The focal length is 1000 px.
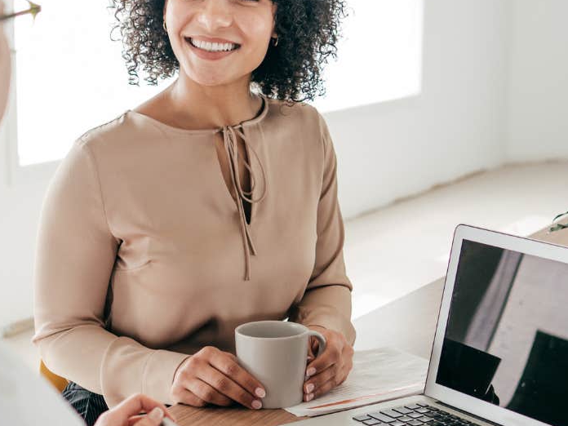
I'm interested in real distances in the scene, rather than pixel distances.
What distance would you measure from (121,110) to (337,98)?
73.0 inches

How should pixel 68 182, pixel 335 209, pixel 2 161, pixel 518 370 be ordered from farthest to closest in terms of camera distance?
pixel 2 161, pixel 335 209, pixel 68 182, pixel 518 370

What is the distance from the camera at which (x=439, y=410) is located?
1232mm

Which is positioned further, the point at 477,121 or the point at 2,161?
the point at 477,121

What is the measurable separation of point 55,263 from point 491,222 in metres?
4.36

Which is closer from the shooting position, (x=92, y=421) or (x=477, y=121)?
(x=92, y=421)

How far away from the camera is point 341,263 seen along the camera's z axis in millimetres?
1793

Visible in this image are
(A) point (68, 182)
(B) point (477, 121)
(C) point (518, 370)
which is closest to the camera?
(C) point (518, 370)

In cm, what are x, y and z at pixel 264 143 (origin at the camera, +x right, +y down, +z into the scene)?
(-3, -12, 167)

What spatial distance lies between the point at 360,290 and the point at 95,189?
283 cm

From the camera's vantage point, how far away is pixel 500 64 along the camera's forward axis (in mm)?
7458

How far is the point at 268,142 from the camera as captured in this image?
5.51 ft

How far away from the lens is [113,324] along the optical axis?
158cm

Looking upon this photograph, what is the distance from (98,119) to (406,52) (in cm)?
273

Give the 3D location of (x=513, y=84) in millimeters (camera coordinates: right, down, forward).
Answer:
(1728, -970, 7634)

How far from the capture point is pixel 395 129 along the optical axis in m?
6.15

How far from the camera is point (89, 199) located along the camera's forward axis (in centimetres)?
151

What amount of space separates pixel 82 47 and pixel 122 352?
2706 millimetres

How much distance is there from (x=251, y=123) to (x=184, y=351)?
396 mm

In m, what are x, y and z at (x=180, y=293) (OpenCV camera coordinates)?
(-0.16, 0.12, 1.54)

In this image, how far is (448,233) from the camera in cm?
537

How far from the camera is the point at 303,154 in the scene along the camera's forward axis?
5.67ft

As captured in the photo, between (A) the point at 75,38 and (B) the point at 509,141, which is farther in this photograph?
(B) the point at 509,141
